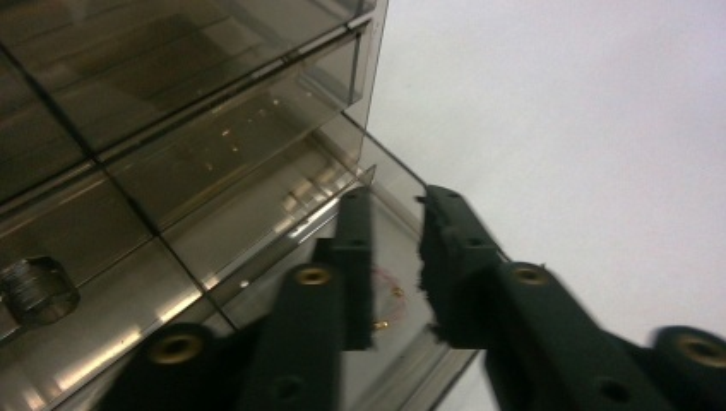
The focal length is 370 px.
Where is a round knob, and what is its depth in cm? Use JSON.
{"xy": [35, 291], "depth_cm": 7.1}
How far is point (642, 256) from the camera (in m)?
0.160
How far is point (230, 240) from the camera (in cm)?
13.6
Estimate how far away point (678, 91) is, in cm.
22.2
